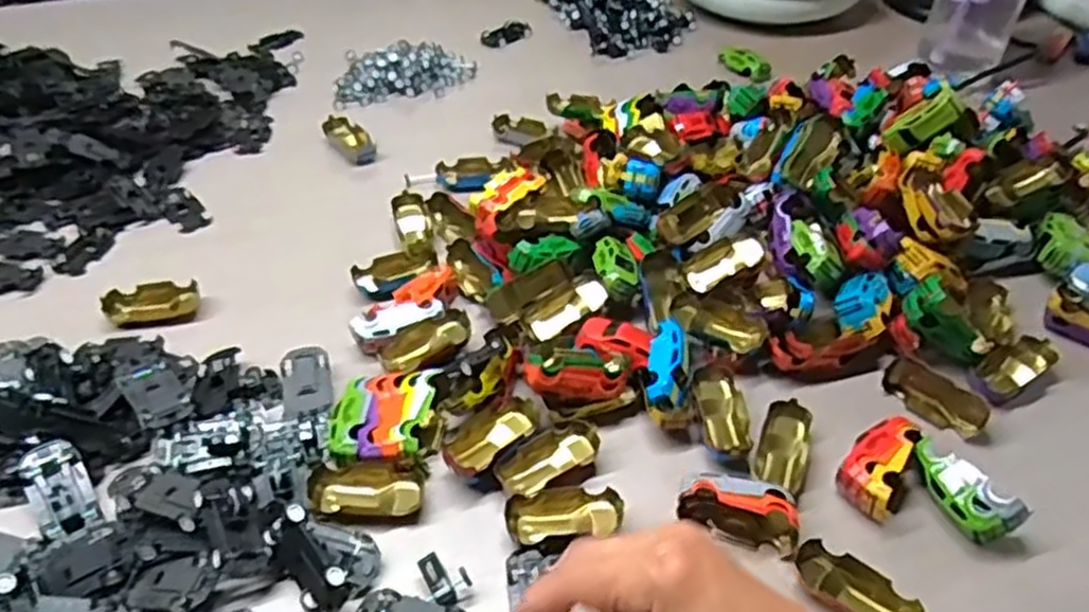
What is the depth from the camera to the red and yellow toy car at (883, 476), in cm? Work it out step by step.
Edges: (912, 421), (856, 509)
Physical span parallel to the image plane ≈ 6.1 cm
Span in pixels = √((912 - 856)² + (509 - 421)²) = 104 px
Focal length ≈ 800 px
Distance from the camera = focal length × physical span / span in pixels = 800 × 6.1 / 104 = 46.9 cm
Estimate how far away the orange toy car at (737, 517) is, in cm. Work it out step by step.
Edges: (679, 492), (799, 534)
Physical span parallel to the image plane ≈ 7.1 cm
Span in pixels = √((799 - 679)² + (534 - 492)²) = 127 px
Distance from the camera = focal length × physical span / span in pixels = 800 × 7.1 / 127 = 44.7 cm
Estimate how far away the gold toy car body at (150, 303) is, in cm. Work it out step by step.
Edges: (101, 310), (200, 296)
Physical span parallel to the image plane ≈ 7.2 cm
Span in pixels = √((200 - 101)² + (310 - 296)²) = 100 px
Distance from the camera = focal length × physical span / span in pixels = 800 × 7.2 / 100 = 57.6 cm
